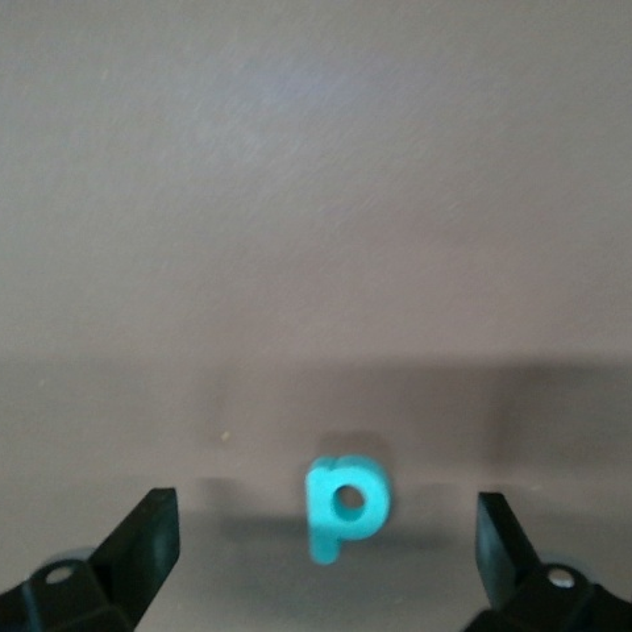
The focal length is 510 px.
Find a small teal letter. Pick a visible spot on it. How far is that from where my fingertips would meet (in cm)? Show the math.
Where the fingertips would meet: pixel (331, 503), depth ≈ 16.4 cm
Small teal letter: pixel (333, 520), depth ≈ 15.4 cm
Forward = object depth - fingertip depth = 15.4 - 16.4 = -1.0 cm
Right of the fingertips ≈ 0.1 cm
Down from the fingertips ≈ 0.2 cm
Total distance = sqrt(forward^2 + right^2 + down^2) = sqrt((-1.0)^2 + 0.1^2 + 0.2^2) = 1.0 cm
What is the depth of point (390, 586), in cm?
16.5
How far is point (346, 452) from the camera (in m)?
0.161
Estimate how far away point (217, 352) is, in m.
0.161
